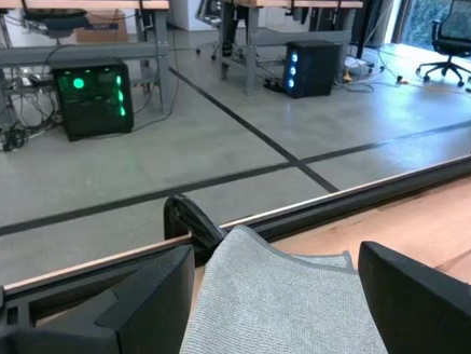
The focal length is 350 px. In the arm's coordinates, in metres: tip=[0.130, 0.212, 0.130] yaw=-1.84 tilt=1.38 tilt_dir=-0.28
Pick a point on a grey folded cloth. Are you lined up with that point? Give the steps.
Grey folded cloth: pixel (272, 314)
Spot straight below the gripper: below the image
Gap right in the image ≈ 0.019 m
Gap up in the image ≈ 0.087 m
Image right, in the arm's axes = (cos(yaw), sin(yaw)) = (cos(-1.84), sin(-1.84)) = (-0.266, -0.964)
Image up, in the arm's axes = (-sin(yaw), cos(yaw)) = (0.964, -0.266)
Move = gap right × image right + gap up × image up = 0.019 × (-0.266, -0.964) + 0.087 × (0.964, -0.266) = (0.079, -0.041) m
Goal = tip + move = (0.130, 0.212) + (0.079, -0.041) = (0.209, 0.171) m
Distance to move = √(0.079² + (-0.041)²) = 0.089 m
Lined up (within 0.02 m)? 0.089 ≥ 0.02, so no
